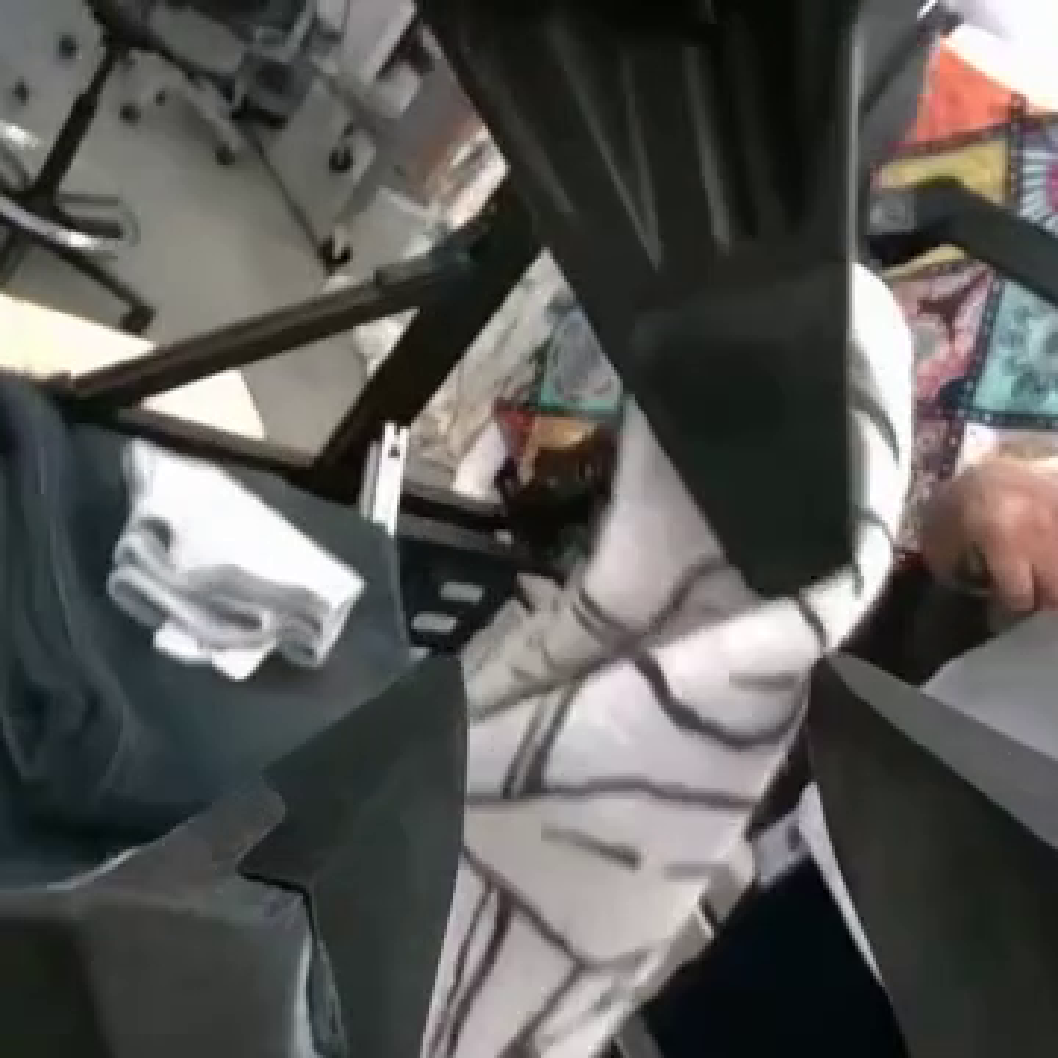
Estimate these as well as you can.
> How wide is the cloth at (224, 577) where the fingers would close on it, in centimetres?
Approx. 12.0 cm
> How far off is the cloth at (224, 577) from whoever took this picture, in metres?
Approx. 0.465 m
